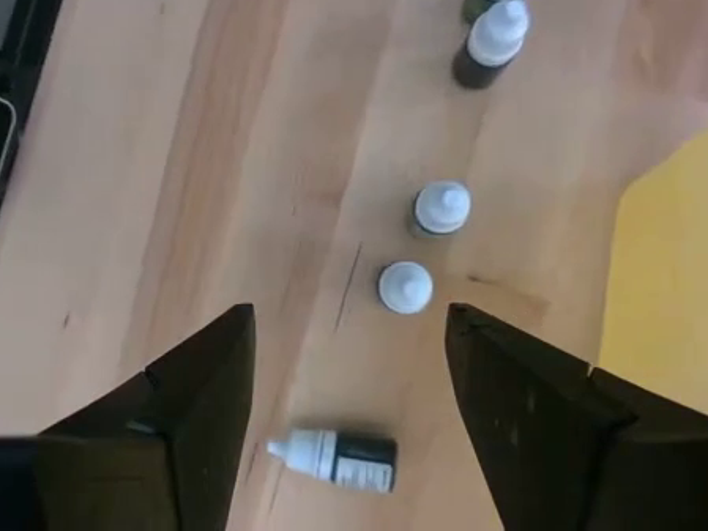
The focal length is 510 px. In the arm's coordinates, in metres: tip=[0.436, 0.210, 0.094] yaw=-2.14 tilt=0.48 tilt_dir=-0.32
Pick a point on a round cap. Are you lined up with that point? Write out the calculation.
Round cap: pixel (404, 284)
Spot straight below the gripper: (369, 314)
Offset right in the image ~ 0.012 m
Offset up in the image ~ 0.010 m
Image right, in the arm's axes = (cos(yaw), sin(yaw)) = (cos(-2.14), sin(-2.14)) = (-0.539, -0.842)
Image up, in the arm's axes = (-sin(yaw), cos(yaw)) = (0.842, -0.539)
Move = offset right * image right + offset up * image up = 0.012 * (-0.539, -0.842) + 0.010 * (0.842, -0.539) = (0.002, -0.015) m
New position = tip + move = (0.436, 0.210) + (0.002, -0.015) = (0.438, 0.195) m
Distance to move = sqrt(0.002**2 + (-0.015)**2) = 0.015 m
Lined up (within 0.02 m)? 0.015 < 0.02, so yes
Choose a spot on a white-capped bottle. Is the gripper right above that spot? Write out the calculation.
White-capped bottle: pixel (344, 459)
Spot straight below the gripper: (369, 314)
Offset right in the image ~ -0.009 m
Offset up in the image ~ -0.053 m
Image right, in the arm's axes = (cos(yaw), sin(yaw)) = (cos(-2.14), sin(-2.14)) = (-0.539, -0.842)
Image up, in the arm's axes = (-sin(yaw), cos(yaw)) = (0.842, -0.539)
Move = offset right * image right + offset up * image up = -0.009 * (-0.539, -0.842) + (-0.053) * (0.842, -0.539) = (-0.040, 0.036) m
New position = tip + move = (0.436, 0.210) + (-0.040, 0.036) = (0.396, 0.246) m
Distance to move = sqrt((-0.040)**2 + 0.036**2) = 0.054 m
Lined up (within 0.02 m)? 0.054 >= 0.02, so no
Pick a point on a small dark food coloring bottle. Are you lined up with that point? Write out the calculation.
Small dark food coloring bottle: pixel (492, 48)
Spot straight below the gripper: (369, 314)
Offset right in the image ~ 0.045 m
Offset up in the image ~ 0.093 m
Image right, in the arm's axes = (cos(yaw), sin(yaw)) = (cos(-2.14), sin(-2.14)) = (-0.539, -0.842)
Image up, in the arm's axes = (-sin(yaw), cos(yaw)) = (0.842, -0.539)
Move = offset right * image right + offset up * image up = 0.045 * (-0.539, -0.842) + 0.093 * (0.842, -0.539) = (0.054, -0.088) m
New position = tip + move = (0.436, 0.210) + (0.054, -0.088) = (0.490, 0.122) m
Distance to move = sqrt(0.054**2 + (-0.088)**2) = 0.103 m
Lined up (within 0.02 m)? 0.103 >= 0.02, so no
